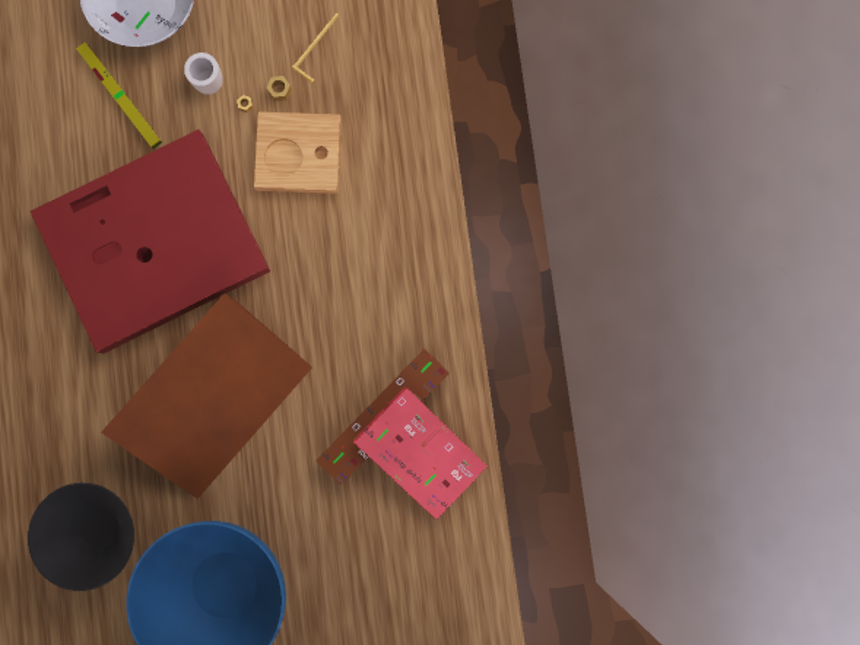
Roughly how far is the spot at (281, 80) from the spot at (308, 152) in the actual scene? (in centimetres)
7.4 centimetres

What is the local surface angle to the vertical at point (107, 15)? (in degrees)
52°

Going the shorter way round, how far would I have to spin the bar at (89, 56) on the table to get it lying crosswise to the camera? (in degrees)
52°

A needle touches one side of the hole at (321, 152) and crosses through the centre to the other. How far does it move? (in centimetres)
1.3 centimetres

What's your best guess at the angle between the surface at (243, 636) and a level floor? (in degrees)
51°

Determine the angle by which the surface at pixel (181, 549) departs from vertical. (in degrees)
36°

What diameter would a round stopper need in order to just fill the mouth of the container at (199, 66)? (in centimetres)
2.2 centimetres

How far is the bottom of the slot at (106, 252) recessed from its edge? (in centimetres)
0.4 centimetres

